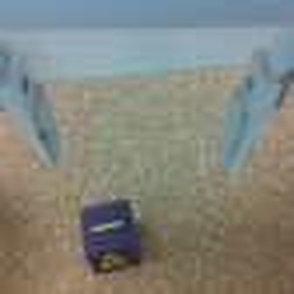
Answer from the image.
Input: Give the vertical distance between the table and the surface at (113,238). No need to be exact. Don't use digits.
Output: Thirty-four millimetres
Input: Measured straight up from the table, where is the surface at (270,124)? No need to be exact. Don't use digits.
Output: Zero millimetres
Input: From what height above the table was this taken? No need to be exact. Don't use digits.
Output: Two hundred fifty-six millimetres
